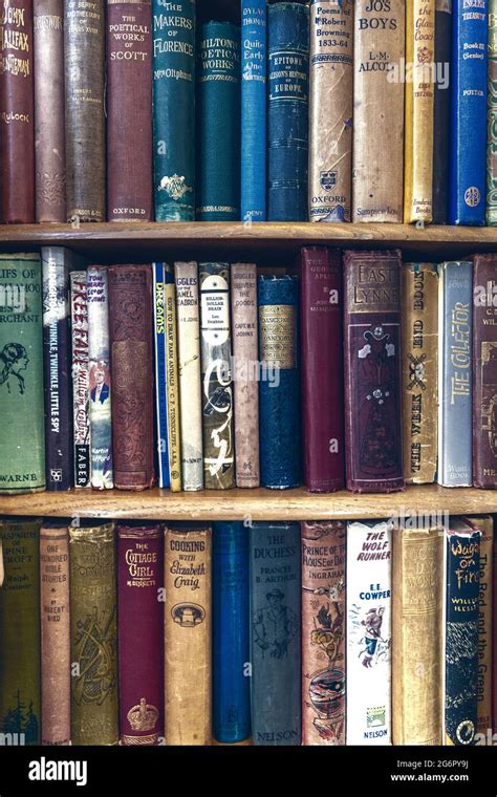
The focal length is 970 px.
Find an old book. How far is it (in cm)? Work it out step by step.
Pixel: (322, 368)
Edge pixels: (320, 246), (324, 492)
Size in the image = √((324 − 320)² + (492 − 246)²) = 246 px
True size ≈ 20.7 cm
Distance = focal length × true size ÷ size in the image = 970 × 20.7 ÷ 246 = 81.6 cm
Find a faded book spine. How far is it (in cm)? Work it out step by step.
Pixel: (55, 634)
Edge pixels: (50, 523), (57, 744)
Size in the image = √((57 − 50)² + (744 − 523)²) = 221 px
True size ≈ 18.6 cm
Distance = focal length × true size ÷ size in the image = 970 × 18.6 ÷ 221 = 81.6 cm
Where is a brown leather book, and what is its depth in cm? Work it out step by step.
Pixel: (132, 374)
Edge pixels: (130, 265), (134, 488)
Size in the image = √((134 − 130)² + (488 − 265)²) = 223 px
True size ≈ 18.9 cm
Distance = focal length × true size ÷ size in the image = 970 × 18.9 ÷ 223 = 82.2 cm
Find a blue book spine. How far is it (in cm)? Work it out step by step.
Pixel: (160, 372)
Edge pixels: (158, 263), (163, 486)
Size in the image = √((163 − 158)² + (486 − 263)²) = 223 px
True size ≈ 18.9 cm
Distance = focal length × true size ÷ size in the image = 970 × 18.9 ÷ 223 = 82.2 cm
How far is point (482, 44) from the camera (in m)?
0.794
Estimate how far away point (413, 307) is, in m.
0.833
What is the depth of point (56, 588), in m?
0.819
